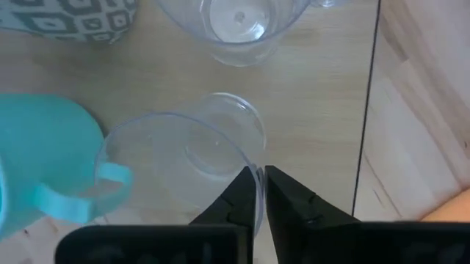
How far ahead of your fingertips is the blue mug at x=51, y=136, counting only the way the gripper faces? About 1.3 inches along the axis.
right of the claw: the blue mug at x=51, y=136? no
